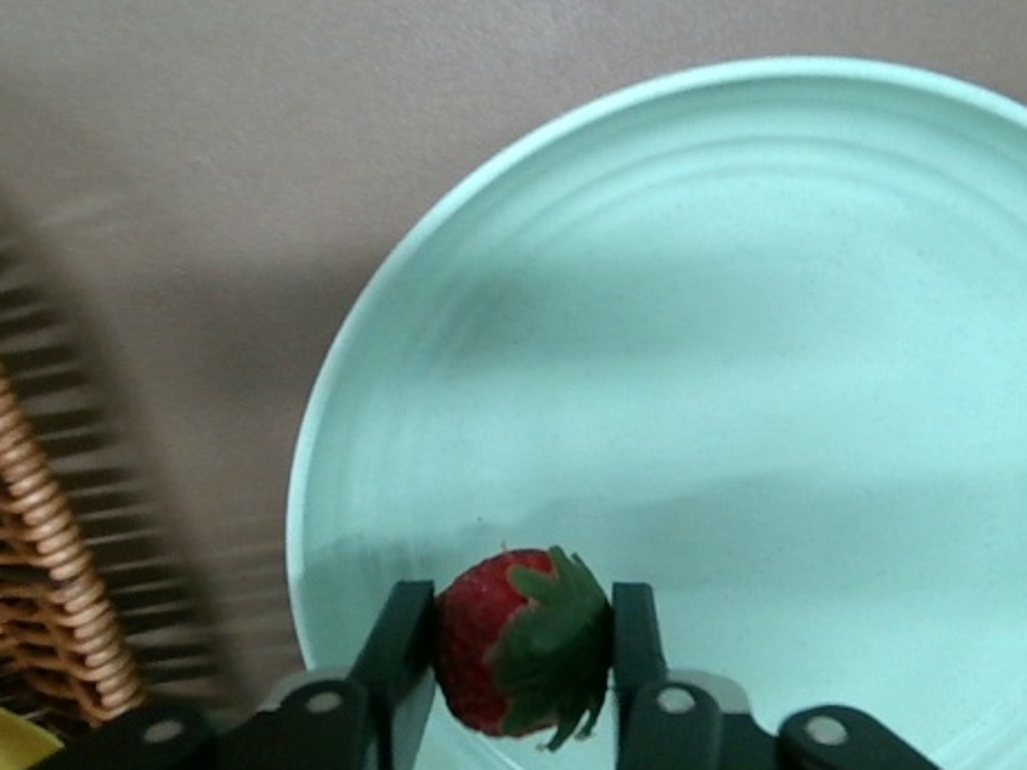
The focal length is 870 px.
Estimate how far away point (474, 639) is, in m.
0.14
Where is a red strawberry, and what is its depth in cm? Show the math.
Location: (525, 619)
Opposite edges: (523, 550), (523, 735)
Size in pixels = 735 − 550 = 185 px
Actual size ≈ 3.0 cm
Depth = focal length × actual size ÷ size in pixels = 870 × 3.0 ÷ 185 = 14.1 cm
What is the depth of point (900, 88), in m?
0.16
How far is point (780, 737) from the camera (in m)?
0.11
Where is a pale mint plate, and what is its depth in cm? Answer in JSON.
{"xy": [822, 342], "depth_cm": 18.7}
